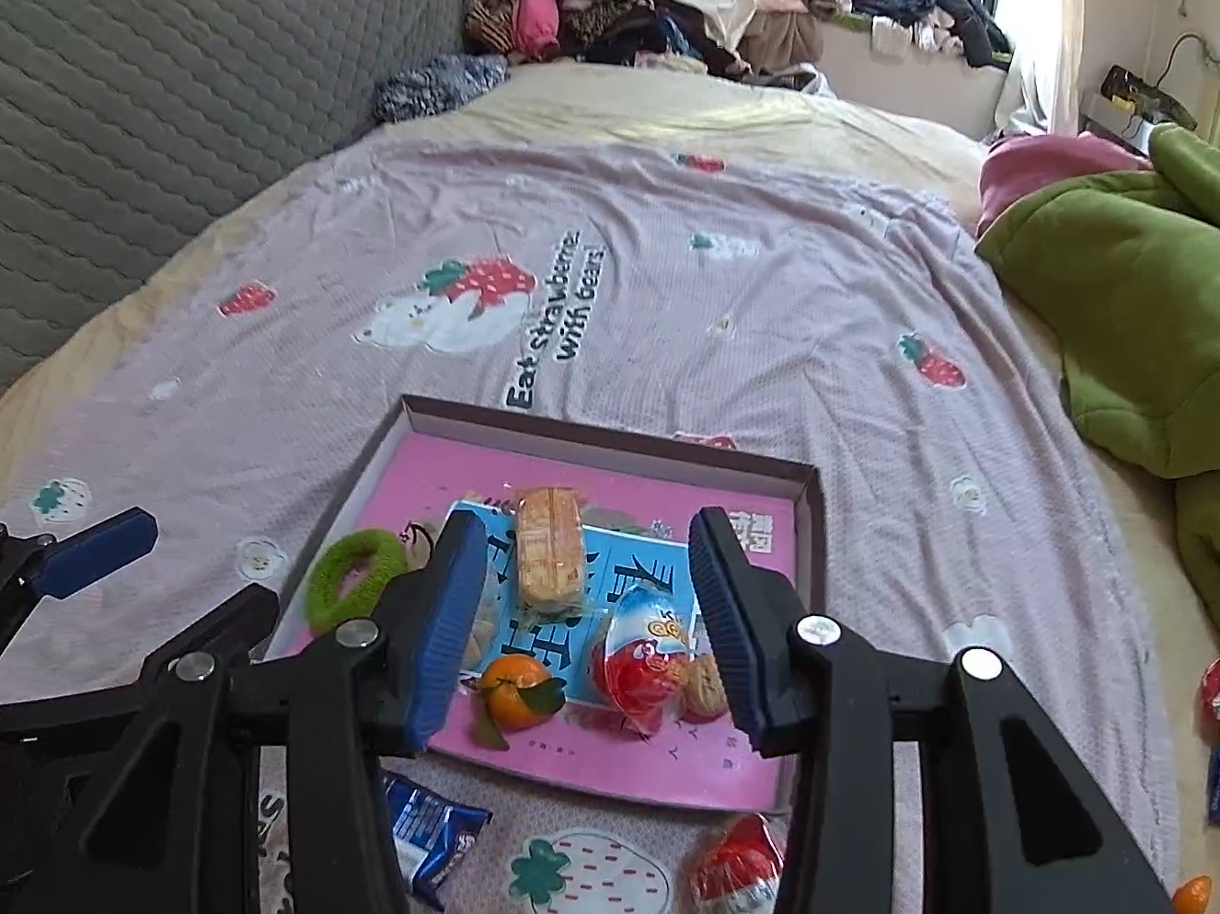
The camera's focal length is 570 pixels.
Is the biscuit pack at (549,550) small enough across to fit a 7cm opening?
[A] Yes
[B] No
A
How far from the camera would you say the mandarin at (515,688) is?
[A] 24cm
[B] 15cm
[C] 66cm
[D] 40cm
A
checking depth order, the walnut at (704,688) or the blue snack pack at (428,839) nearer the camera?
[A] the walnut
[B] the blue snack pack
B
How much distance lies between the blue snack pack at (428,839) and the mandarin at (515,688), point to point?
[A] 5cm
[B] 3cm
[C] 9cm
C
please estimate depth for the shallow pink tray at (598,439)
[A] 57cm
[B] 38cm
B
